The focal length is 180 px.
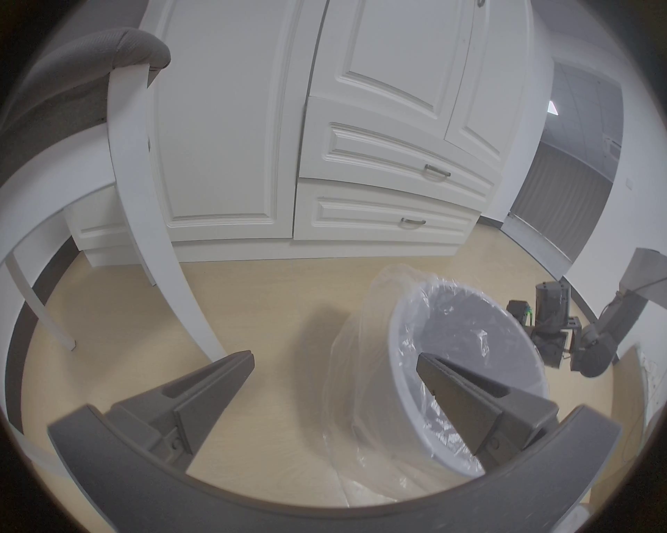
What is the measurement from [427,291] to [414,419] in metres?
0.150

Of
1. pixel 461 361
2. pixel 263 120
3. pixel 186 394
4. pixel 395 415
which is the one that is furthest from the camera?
pixel 263 120

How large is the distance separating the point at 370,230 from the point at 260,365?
482 millimetres

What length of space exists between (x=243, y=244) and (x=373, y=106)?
494 millimetres

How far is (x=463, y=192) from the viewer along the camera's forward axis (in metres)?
0.535

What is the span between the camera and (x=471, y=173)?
486 millimetres

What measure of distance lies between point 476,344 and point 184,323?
389mm

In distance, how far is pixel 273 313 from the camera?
410 mm

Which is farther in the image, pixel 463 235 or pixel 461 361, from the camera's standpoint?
pixel 463 235

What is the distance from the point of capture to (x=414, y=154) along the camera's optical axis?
0.412 metres

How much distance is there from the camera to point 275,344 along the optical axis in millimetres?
352

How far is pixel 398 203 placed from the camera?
0.520 meters

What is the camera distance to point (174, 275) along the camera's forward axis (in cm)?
12.2

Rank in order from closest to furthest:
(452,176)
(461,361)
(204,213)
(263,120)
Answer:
(461,361) < (263,120) < (204,213) < (452,176)

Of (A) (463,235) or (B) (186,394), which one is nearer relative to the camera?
(B) (186,394)

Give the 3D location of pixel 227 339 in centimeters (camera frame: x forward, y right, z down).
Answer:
(33.4, -22.5, 15.3)

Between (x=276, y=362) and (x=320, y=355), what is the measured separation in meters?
0.093

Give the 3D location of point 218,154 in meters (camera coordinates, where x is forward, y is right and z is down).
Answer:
(0.313, -0.252, -0.248)

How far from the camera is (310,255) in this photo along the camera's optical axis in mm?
585

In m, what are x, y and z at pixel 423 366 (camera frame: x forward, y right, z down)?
(0.083, 0.048, 0.053)

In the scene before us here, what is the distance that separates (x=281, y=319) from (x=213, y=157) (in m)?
0.403

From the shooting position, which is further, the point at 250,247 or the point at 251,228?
the point at 250,247

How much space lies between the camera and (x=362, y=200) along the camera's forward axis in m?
0.488
